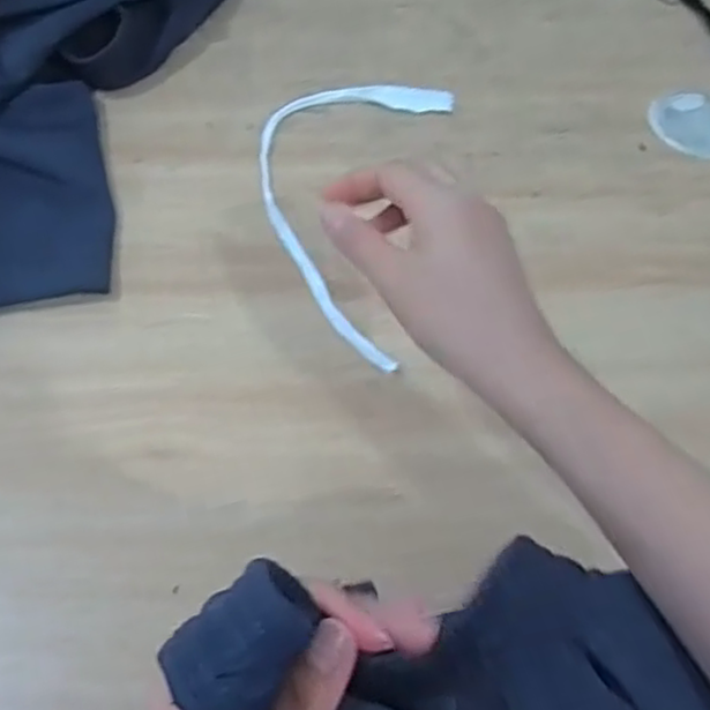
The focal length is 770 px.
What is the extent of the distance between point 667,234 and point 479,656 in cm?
36.0

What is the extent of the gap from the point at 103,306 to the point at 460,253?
0.237 metres

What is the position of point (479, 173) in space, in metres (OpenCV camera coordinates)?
(0.083, -0.132, 0.569)

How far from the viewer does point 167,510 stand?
41.8cm

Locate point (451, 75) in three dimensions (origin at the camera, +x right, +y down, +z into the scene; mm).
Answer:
(69, -218, 606)

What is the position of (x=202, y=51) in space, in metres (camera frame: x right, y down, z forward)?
(-0.121, -0.240, 0.577)

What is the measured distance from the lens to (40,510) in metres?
0.395

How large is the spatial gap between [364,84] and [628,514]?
388mm

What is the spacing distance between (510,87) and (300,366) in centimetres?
29.3

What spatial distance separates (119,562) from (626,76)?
516 mm

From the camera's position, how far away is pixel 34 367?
1.406 feet

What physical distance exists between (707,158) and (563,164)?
10.2cm

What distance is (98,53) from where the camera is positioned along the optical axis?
0.512 m

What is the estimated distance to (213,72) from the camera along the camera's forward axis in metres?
0.570

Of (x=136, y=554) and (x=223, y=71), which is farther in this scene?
(x=223, y=71)

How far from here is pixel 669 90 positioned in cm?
62.9

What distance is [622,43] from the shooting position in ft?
2.109

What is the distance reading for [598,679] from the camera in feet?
1.049

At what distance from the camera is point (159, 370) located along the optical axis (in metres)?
0.456
